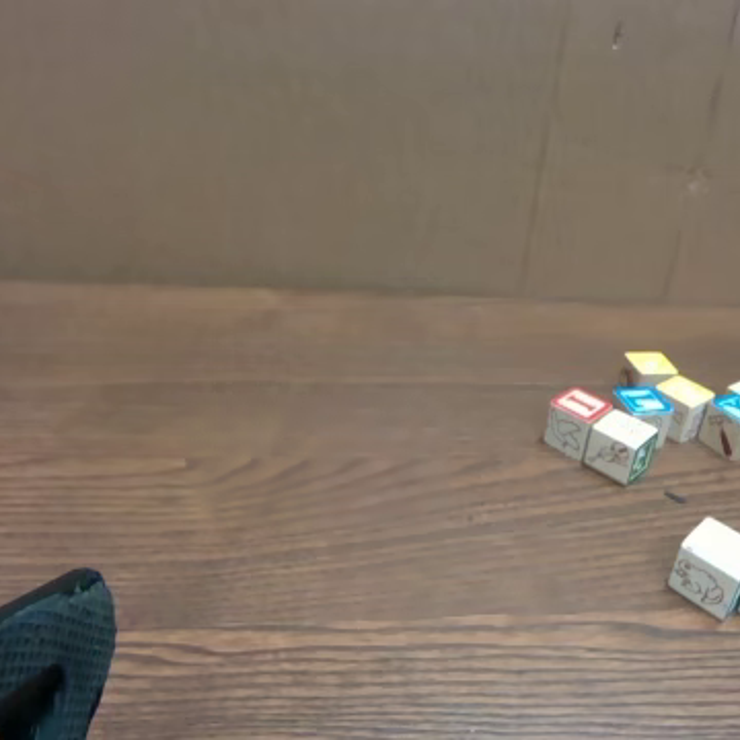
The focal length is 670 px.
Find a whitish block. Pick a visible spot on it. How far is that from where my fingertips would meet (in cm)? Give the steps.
Where the fingertips would meet: pixel (443, 608), depth ≈ 9.5 cm
Whitish block: pixel (720, 553), depth ≈ 31.4 cm
Forward = object depth - fingertip depth = 31.4 - 9.5 = 21.9 cm
Right of the fingertips ≈ 12.9 cm
Down from the fingertips ≈ 5.2 cm
Distance = sqrt(forward^2 + right^2 + down^2) = sqrt(21.9^2 + 12.9^2 + 5.2^2) = 25.9 cm
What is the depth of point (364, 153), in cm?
56.5
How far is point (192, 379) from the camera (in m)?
0.460
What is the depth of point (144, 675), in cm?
26.5
